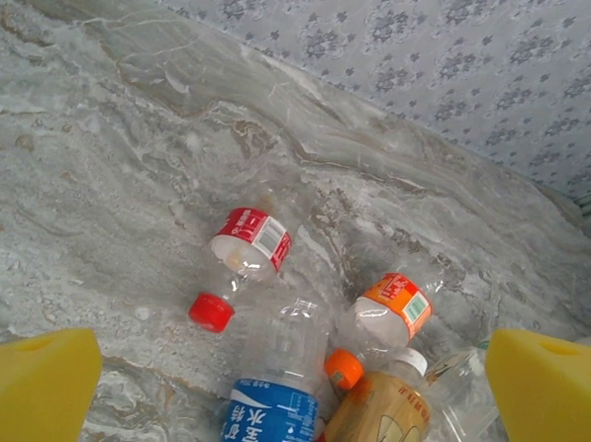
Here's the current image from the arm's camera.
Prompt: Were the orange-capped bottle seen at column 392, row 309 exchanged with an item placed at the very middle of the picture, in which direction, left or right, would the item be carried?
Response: right

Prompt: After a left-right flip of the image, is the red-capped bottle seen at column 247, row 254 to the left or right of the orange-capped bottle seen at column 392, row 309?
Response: right

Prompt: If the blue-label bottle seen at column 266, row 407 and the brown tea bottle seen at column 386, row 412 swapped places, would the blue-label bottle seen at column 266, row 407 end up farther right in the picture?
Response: yes

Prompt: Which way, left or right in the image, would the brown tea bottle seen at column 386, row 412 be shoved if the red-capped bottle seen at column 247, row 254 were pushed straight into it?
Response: right

